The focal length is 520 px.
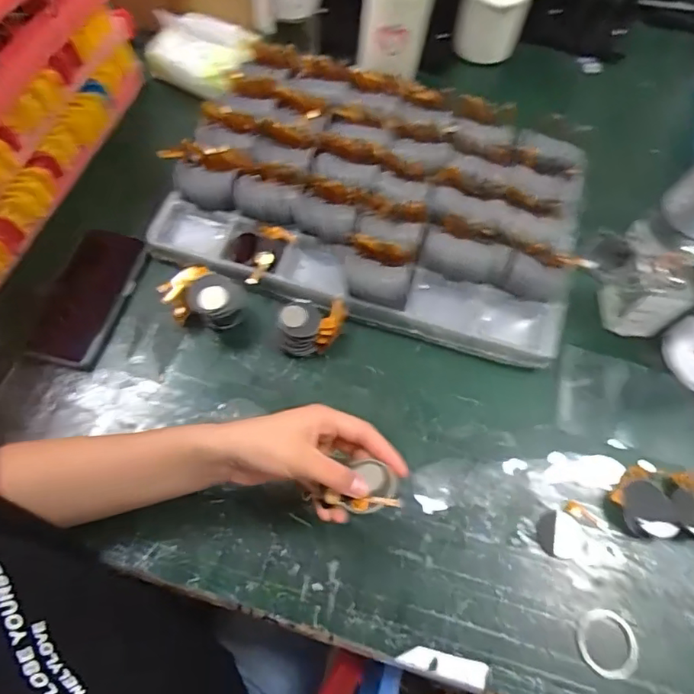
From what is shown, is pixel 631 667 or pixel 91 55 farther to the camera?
pixel 91 55

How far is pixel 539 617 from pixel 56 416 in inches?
18.95

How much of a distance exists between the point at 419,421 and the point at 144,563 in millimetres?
281

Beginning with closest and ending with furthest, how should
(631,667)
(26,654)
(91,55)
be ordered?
(26,654), (631,667), (91,55)

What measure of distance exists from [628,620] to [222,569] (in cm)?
35.7

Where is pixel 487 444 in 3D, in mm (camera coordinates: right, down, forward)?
(140, 97, 520)

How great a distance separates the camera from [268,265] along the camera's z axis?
1.847 feet

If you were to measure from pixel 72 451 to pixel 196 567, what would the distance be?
0.473 ft

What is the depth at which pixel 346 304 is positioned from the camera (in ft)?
1.818

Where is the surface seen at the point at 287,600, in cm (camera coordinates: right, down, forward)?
(-5.0, 21.6, 44.6)

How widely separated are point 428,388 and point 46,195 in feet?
1.504

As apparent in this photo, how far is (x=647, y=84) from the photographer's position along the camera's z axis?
822 mm

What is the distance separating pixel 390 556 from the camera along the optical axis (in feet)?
1.545

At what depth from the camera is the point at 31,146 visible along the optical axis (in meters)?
0.544

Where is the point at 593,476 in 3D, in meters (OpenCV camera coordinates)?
(0.240, 0.126, 0.511)

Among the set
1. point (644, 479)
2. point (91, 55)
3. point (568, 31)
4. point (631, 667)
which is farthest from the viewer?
point (568, 31)

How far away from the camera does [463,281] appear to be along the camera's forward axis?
56.8 centimetres

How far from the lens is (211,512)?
473 mm

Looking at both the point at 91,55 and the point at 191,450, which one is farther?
the point at 91,55

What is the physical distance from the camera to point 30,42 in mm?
512

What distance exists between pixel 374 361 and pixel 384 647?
0.854ft

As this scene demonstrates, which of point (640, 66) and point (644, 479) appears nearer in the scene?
point (644, 479)

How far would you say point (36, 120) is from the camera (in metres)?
0.540
